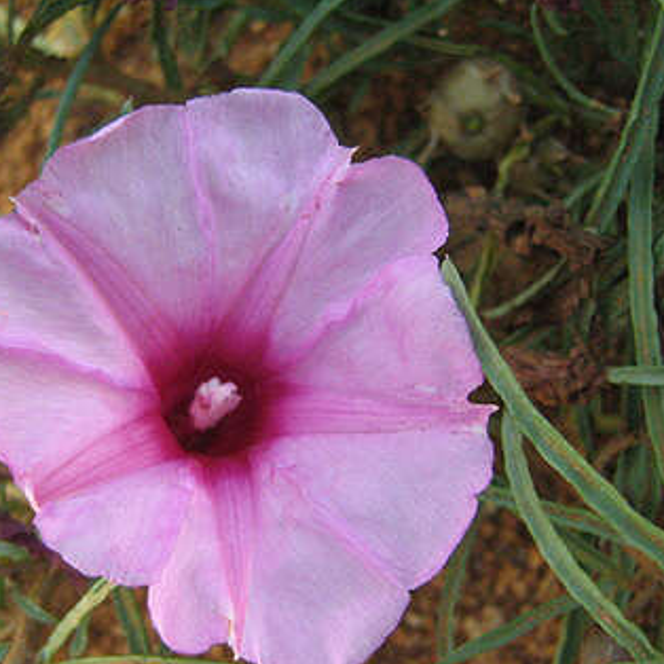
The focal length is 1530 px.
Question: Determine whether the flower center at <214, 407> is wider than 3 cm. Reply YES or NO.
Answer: NO

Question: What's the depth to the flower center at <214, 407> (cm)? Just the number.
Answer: 17.0

